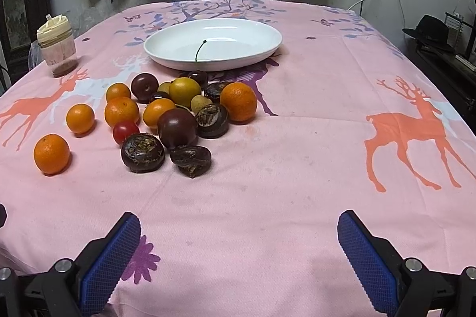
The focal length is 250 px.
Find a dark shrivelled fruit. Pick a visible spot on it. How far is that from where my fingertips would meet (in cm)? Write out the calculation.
Where the fingertips would meet: pixel (242, 212), depth ≈ 12.9 cm
Dark shrivelled fruit: pixel (193, 161), depth ≈ 20.8 cm
Forward = object depth − fingertip depth = 20.8 − 12.9 = 7.9 cm
Right of the fingertips ≈ -4.1 cm
Down from the fingertips ≈ -2.2 cm
Straight-line distance = √(forward² + right² + down²) = √(7.9² + (-4.1)² + (-2.2)²) = 9.2 cm
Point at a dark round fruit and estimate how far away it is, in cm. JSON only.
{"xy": [142, 151], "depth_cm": 21.6}
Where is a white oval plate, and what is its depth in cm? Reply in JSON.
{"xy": [237, 42], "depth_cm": 46.7}
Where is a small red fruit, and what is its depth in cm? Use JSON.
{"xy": [124, 129], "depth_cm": 23.8}
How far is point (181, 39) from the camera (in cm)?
48.3
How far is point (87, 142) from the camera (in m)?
0.255
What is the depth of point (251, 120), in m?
0.281
